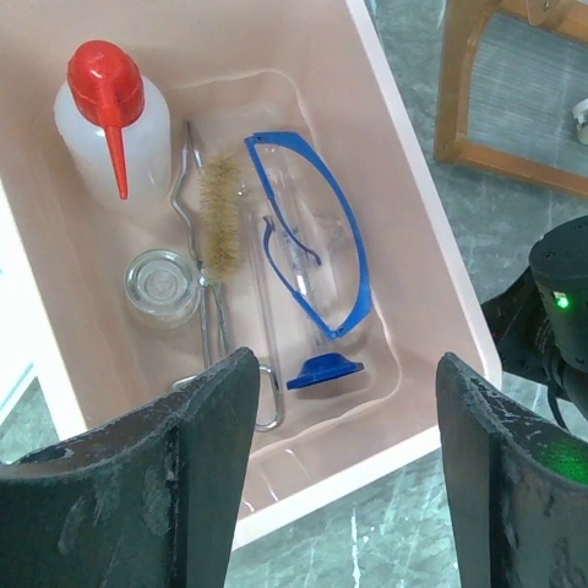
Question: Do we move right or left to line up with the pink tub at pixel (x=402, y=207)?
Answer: right

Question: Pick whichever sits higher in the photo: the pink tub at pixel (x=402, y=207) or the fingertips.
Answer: the pink tub at pixel (x=402, y=207)

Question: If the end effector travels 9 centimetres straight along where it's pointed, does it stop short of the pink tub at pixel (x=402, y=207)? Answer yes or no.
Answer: yes

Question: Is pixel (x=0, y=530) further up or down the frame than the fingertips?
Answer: down

